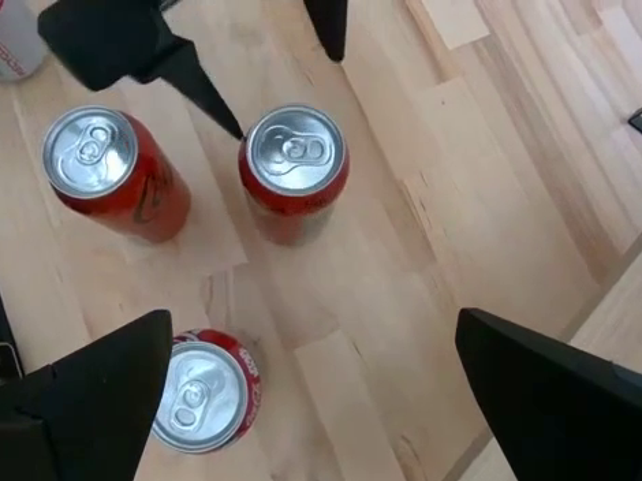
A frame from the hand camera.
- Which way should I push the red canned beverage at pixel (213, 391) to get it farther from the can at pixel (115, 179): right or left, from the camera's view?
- Right
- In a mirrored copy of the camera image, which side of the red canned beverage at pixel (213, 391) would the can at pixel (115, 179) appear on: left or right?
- Right
